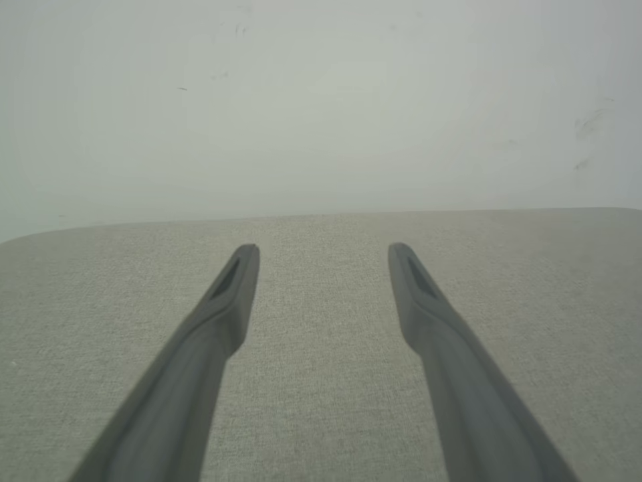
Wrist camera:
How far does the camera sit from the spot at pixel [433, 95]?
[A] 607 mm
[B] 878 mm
A
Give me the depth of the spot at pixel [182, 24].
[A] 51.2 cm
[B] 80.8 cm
A
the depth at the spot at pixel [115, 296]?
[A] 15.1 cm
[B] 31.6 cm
B
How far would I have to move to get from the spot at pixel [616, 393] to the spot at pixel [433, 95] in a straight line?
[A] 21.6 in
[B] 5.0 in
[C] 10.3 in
A
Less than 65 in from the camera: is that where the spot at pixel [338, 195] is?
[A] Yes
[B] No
A
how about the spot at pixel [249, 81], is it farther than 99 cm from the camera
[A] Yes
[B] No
B
